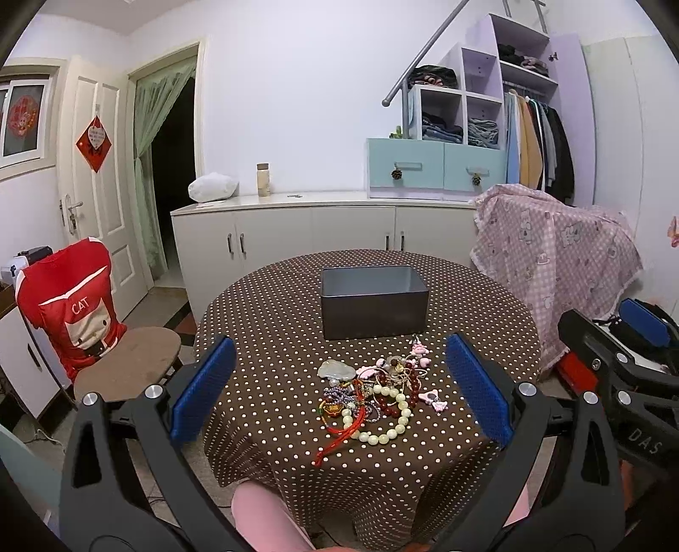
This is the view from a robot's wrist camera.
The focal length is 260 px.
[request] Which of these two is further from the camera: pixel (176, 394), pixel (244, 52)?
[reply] I think pixel (244, 52).
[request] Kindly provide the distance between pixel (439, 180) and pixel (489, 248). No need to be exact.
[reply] About 402 mm, straight-line.
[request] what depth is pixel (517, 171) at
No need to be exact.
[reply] 1033 mm from the camera.
